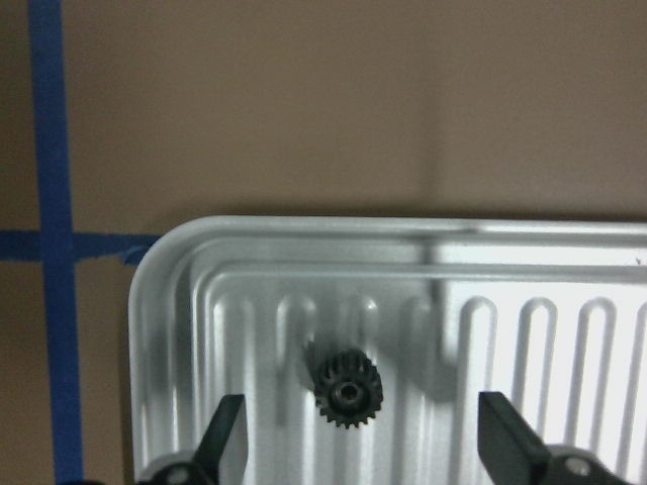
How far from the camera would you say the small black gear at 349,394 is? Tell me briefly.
The depth is 14.8 cm.
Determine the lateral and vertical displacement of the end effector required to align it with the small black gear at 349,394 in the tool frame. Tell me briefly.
Shift it 0.4 cm to the left and 1.2 cm up.
